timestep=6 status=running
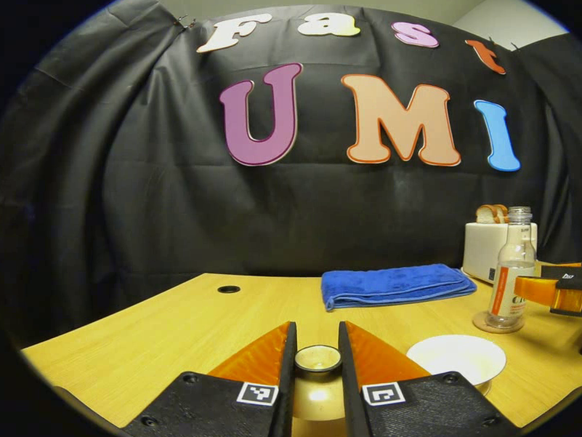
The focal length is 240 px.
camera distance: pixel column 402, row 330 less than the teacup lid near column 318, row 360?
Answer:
No
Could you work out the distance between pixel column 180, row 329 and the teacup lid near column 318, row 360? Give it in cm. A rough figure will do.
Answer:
29
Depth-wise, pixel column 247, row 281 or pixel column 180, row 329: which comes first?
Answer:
pixel column 180, row 329
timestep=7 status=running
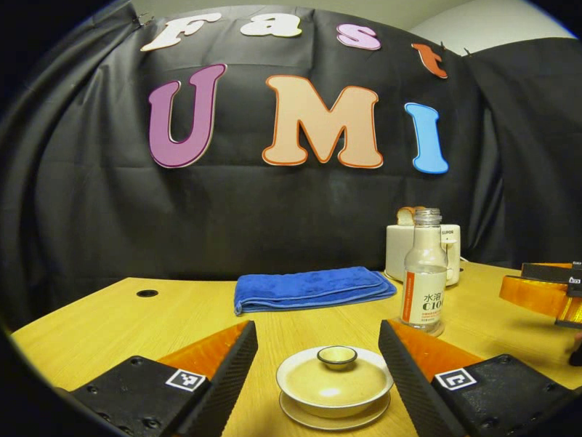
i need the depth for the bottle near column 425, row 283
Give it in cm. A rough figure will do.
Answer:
23
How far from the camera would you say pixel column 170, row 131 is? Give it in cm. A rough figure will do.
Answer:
55
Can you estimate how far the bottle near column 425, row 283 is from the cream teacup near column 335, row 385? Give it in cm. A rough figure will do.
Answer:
19
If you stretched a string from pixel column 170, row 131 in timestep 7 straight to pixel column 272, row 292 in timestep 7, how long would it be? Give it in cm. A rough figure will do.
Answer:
55
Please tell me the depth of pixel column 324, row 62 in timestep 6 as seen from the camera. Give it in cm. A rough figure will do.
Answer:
59
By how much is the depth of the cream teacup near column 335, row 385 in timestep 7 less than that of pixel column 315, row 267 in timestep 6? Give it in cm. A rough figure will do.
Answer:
52
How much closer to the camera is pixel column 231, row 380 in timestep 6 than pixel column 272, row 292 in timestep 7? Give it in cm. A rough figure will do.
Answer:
40
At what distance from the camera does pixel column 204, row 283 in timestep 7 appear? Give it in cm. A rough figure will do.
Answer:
58
